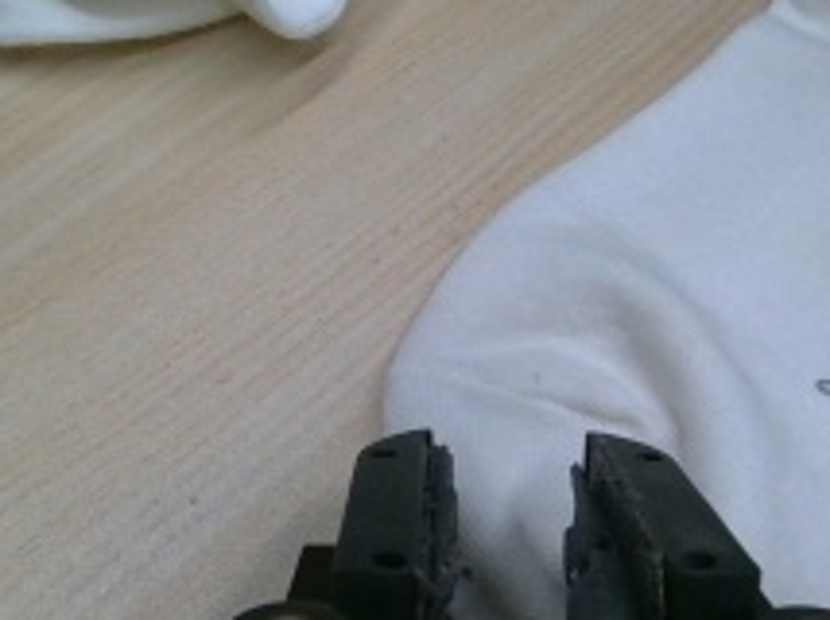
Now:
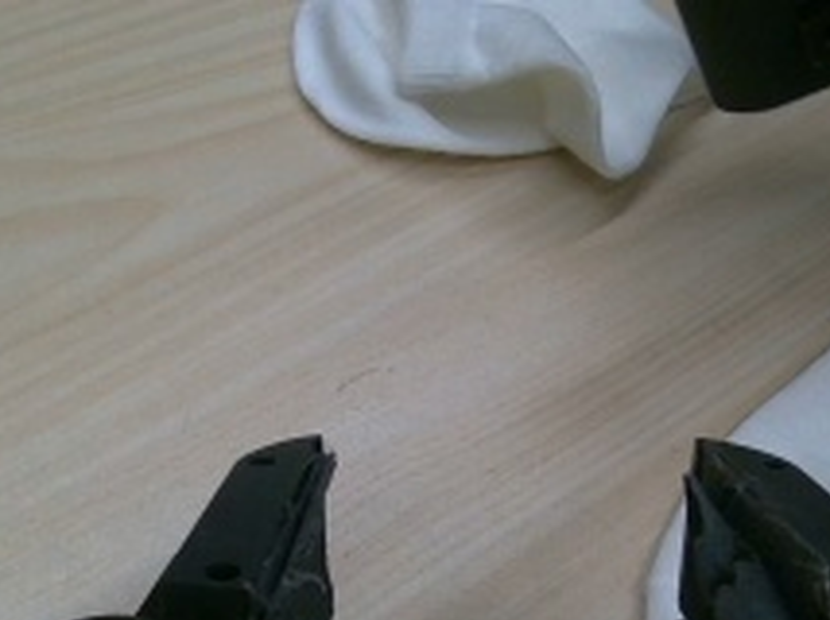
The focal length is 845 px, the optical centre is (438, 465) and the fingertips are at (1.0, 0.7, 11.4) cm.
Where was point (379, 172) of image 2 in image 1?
[6, 84]
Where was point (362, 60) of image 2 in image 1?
out of view
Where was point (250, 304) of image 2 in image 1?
out of view
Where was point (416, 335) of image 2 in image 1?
[52, 292]
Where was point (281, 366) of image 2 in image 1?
out of view
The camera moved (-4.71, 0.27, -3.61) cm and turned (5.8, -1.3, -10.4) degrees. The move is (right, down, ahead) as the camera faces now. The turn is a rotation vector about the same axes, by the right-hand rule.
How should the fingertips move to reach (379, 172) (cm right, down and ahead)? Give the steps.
In image 1: (6, 84)
Lens distortion: small
Without the rotation = (6, 84) rotated by (-5.8, 1.3, 10.4) degrees = (112, 121)
Parallax in x = 112 - 379 = -267 px
Pixels from centre = 112 - 438 = -326 px
Depth = (focal length * move right - pixels from centre * move ahead) / parallax = (845 * (-4.71) - (-326) * (-3.61)) / (-267) = (-3979.95 - 1176.86) / (-267) = -5156.81 / (-267) = 19.3 cm
Right of the camera = (x - centre x) * depth / focal length = (379 - 438) * 19.3 / 845 = -1.3 cm
Down from the camera = (y - centre y) * depth / focal length = (172 - 465) * 19.3 / 845 = -6.7 cm
From the fingertips = (right, down, depth) - fingertips = (-1.3, -6.7, 19.3) - (1.0, 0.7, 11.4) = (-2.3, -7.4, 7.9) cm
Between the fingers? no
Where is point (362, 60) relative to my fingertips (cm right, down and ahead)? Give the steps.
In image 1: out of view, so can't triangulate
Estimated depth: about 19.0 cm
Right of the camera = (x - centre x) * depth / focal length = (362 - 438) * 19.0 / 845 = -1.7 cm
Down from the camera = (y - centre y) * depth / focal length = (60 - 465) * 19.0 / 845 = -9.1 cm
From the fingertips = (right, down, depth) - fingertips = (-1.7, -9.1, 19.0) - (1.0, 0.7, 11.4) = (-2.7, -9.8, 7.6) cm
Between the fingers? no
